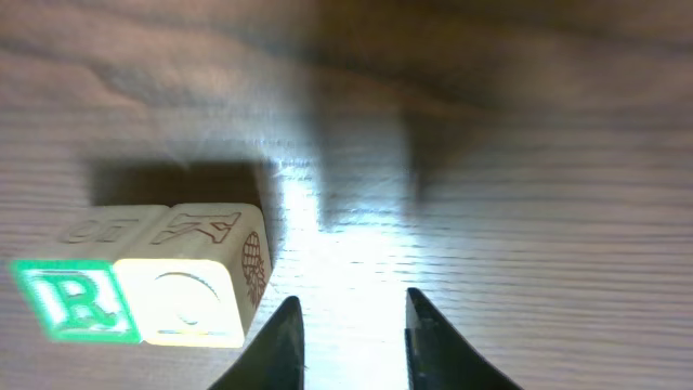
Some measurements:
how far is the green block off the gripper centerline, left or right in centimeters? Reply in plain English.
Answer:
7 centimeters to the left or so.
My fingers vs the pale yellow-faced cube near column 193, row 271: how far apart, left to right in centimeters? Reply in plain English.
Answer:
4 centimeters to the left to line up with the pale yellow-faced cube near column 193, row 271.
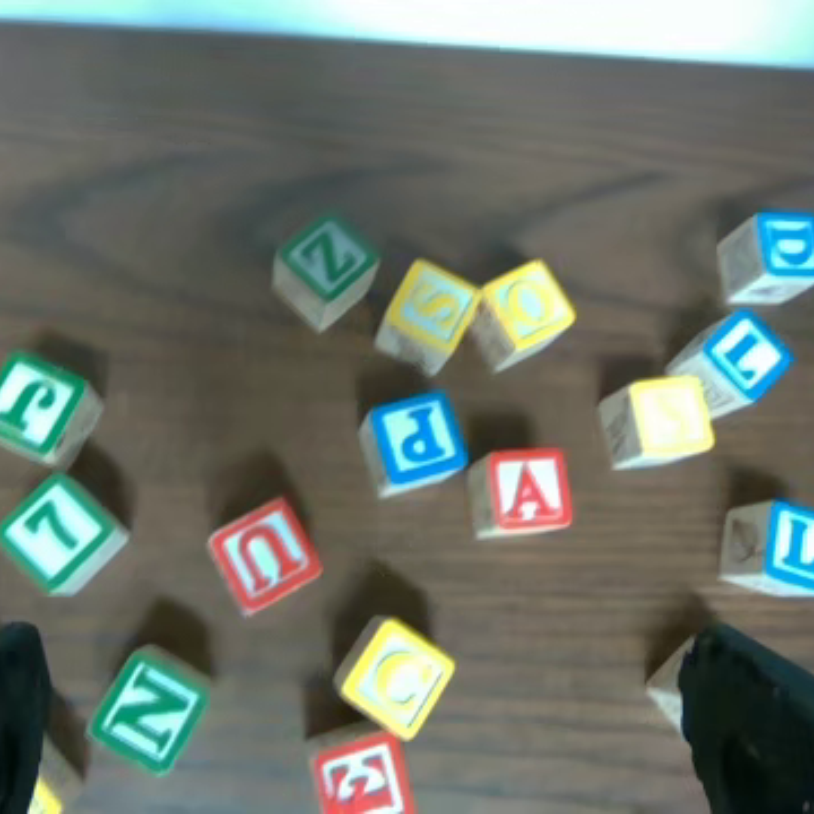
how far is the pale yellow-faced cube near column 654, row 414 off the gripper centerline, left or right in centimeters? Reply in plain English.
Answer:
12 centimeters to the right or so.
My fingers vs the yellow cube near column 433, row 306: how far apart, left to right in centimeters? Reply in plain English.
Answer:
3 centimeters to the right to line up with the yellow cube near column 433, row 306.
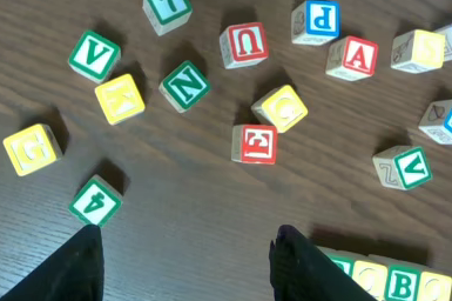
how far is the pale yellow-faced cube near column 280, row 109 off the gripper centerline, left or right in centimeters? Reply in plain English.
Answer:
8 centimeters to the right or so.
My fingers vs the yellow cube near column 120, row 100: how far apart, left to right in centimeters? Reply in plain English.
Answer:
5 centimeters to the left to line up with the yellow cube near column 120, row 100.
